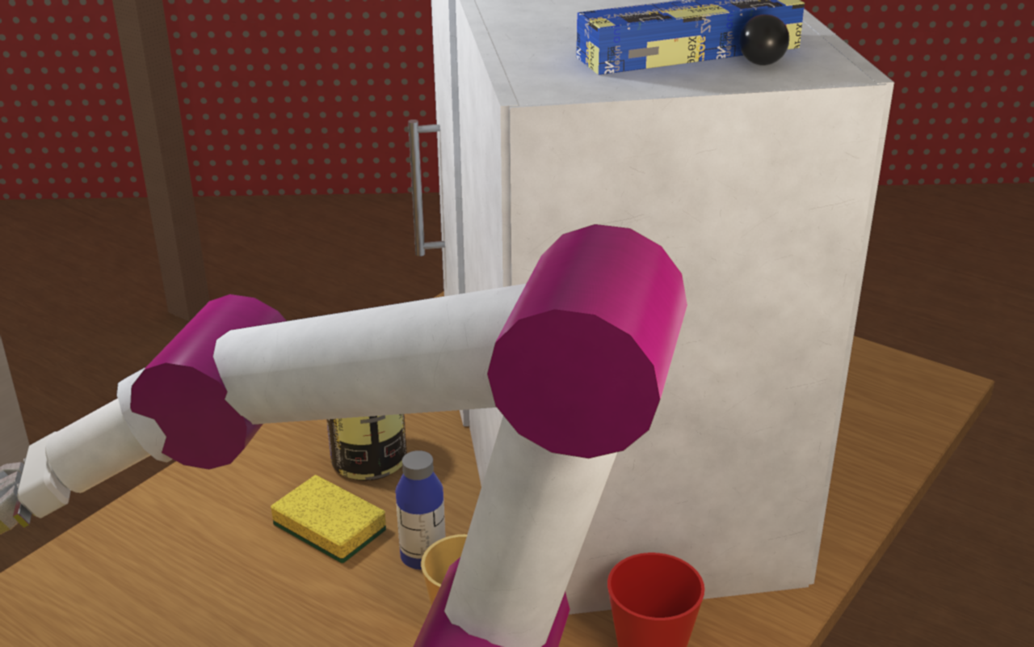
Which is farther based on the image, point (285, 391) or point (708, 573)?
point (708, 573)

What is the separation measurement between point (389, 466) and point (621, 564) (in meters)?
0.337

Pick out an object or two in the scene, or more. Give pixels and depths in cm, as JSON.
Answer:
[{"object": "bottle", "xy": [418, 508], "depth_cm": 118.7}, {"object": "cup", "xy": [654, 597], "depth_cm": 114.3}]

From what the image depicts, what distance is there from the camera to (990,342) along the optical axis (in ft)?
10.748

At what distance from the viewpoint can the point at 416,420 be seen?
4.761 ft

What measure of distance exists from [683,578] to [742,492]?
0.097 m

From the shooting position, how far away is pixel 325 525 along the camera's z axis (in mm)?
1247

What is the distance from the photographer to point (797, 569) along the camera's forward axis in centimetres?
118.8

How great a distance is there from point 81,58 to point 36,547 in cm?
186.4

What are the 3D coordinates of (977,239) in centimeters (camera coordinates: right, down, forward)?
(144.7, -26.3, 379.8)

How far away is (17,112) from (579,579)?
339.4cm

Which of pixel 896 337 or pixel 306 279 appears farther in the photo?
pixel 306 279

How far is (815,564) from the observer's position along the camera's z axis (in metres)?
1.193

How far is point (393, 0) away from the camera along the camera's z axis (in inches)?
149.04

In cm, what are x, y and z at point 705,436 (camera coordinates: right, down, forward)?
(16.9, 10.1, 108.5)

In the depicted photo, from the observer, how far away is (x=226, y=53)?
386.0 cm

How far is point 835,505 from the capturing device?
1.311 m

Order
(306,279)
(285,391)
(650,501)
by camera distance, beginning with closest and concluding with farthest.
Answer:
(285,391), (650,501), (306,279)
